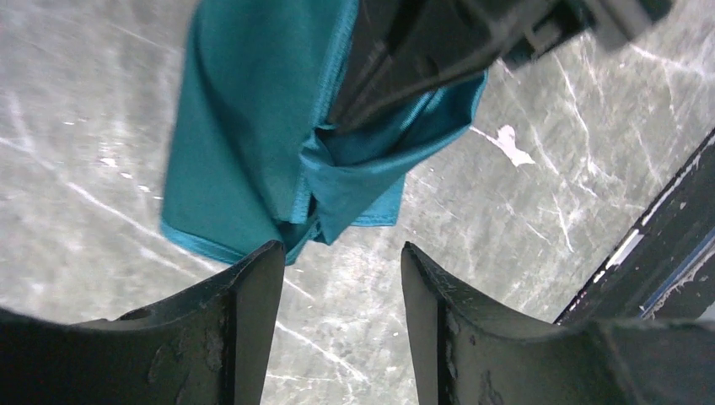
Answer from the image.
Q1. With respect to the gripper, is the cloth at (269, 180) located on the left or on the right?
A1. Left.

Q2. Would the hand remain short of the cloth following a 3 in forward move along its axis? True or false?
A2. False.

